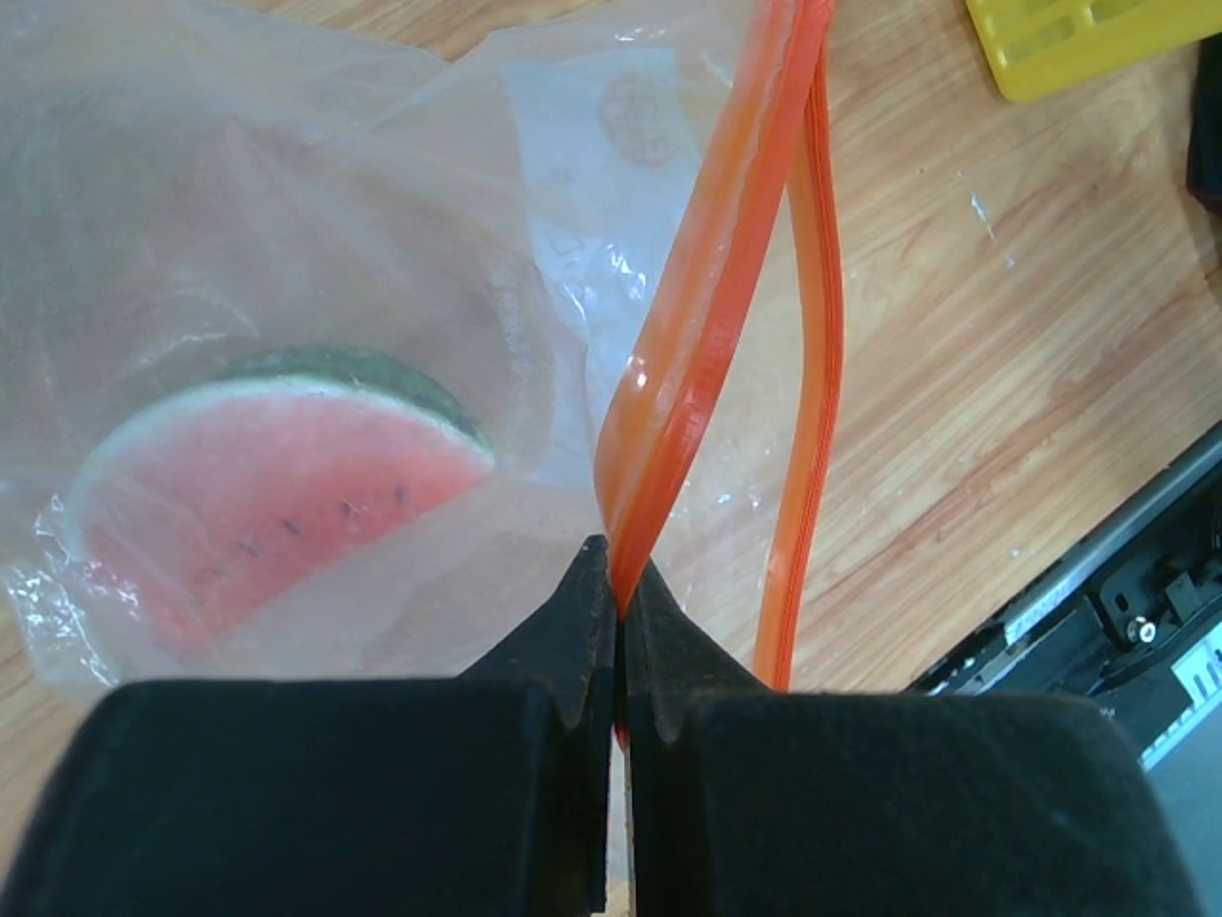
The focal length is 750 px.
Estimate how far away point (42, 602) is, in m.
0.274
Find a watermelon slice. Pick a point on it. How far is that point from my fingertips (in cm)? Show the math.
Where the fingertips would meet: pixel (619, 558), depth ≈ 14.9 cm
Watermelon slice: pixel (256, 476), depth ≈ 25.3 cm
Forward = object depth − fingertip depth = 25.3 − 14.9 = 10.4 cm
Right of the fingertips ≈ -12.4 cm
Down from the fingertips ≈ -1.5 cm
Straight-line distance = √(forward² + right² + down²) = √(10.4² + (-12.4)² + (-1.5)²) = 16.3 cm
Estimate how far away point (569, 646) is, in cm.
9.1
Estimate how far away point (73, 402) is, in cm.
27.3
